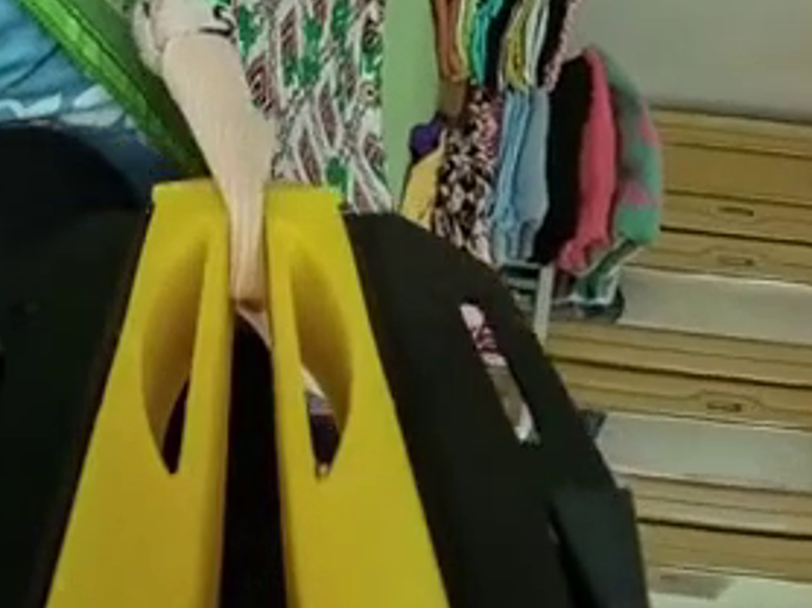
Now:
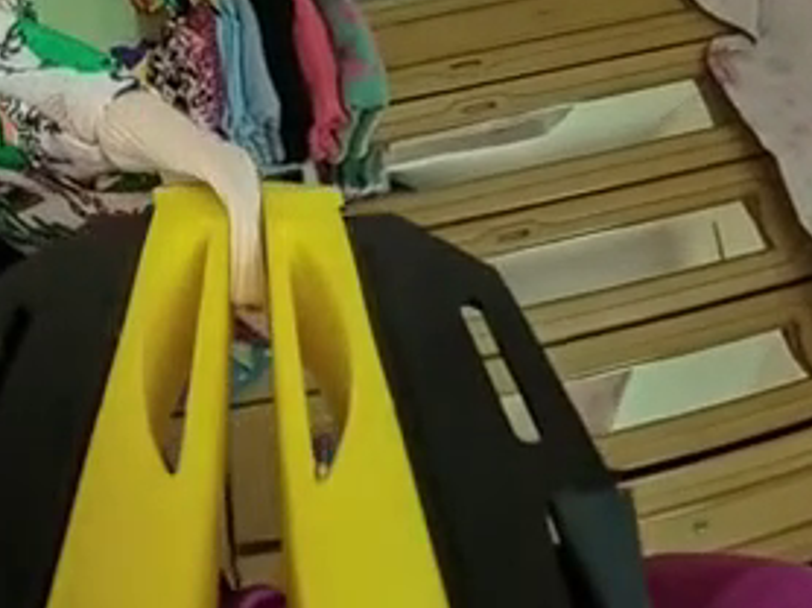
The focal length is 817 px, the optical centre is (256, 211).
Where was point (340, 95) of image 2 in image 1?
[610, 216]
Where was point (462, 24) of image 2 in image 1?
[744, 167]
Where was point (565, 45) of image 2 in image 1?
out of view
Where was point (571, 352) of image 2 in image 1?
[739, 545]
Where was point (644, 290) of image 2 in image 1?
out of view
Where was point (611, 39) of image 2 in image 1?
out of view
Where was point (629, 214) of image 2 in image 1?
out of view
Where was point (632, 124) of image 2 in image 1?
out of view
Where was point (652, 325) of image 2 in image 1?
out of view
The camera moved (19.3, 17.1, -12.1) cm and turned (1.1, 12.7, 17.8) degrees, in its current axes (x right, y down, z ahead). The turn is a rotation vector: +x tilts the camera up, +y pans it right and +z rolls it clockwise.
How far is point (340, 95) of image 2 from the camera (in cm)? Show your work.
Match in image 1: (610, 216)
Lens distortion: too large to triangulate
Estimated depth ~ 229.6 cm
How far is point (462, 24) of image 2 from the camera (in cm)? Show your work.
Match in image 1: (744, 167)
Lens distortion: too large to triangulate
Estimated depth ~ 281.1 cm
